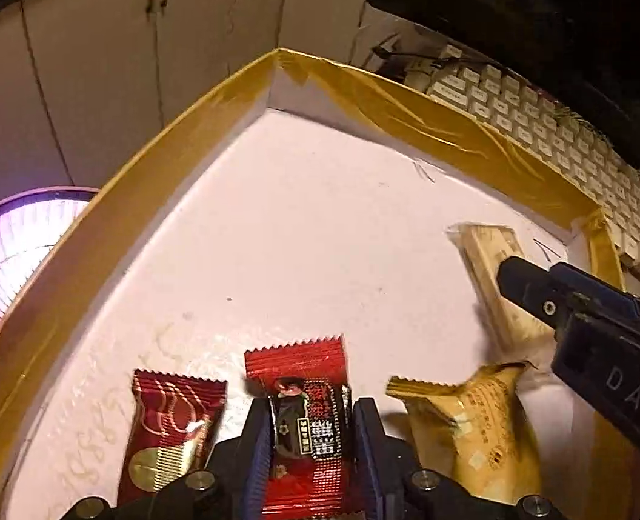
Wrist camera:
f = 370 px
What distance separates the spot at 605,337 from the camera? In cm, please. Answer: 7.2
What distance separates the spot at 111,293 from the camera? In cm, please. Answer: 13.1
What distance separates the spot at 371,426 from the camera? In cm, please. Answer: 9.4
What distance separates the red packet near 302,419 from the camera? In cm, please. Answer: 10.9
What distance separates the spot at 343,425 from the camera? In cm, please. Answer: 10.9
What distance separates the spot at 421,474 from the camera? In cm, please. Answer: 7.2
